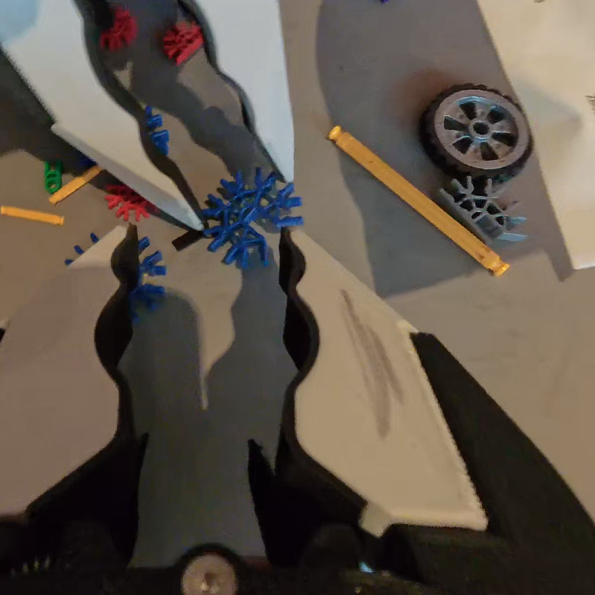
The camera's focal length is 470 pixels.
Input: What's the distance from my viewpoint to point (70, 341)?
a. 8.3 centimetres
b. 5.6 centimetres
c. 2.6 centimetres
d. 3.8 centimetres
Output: a
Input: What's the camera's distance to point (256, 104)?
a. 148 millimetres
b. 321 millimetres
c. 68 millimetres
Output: a
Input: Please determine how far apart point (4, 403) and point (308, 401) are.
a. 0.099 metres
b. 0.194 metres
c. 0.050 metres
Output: c
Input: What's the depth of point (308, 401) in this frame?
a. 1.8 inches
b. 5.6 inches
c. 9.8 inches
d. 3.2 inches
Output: d
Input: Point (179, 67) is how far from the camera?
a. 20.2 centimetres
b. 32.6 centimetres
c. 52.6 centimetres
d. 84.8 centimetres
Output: a
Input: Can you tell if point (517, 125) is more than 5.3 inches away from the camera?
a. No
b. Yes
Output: b
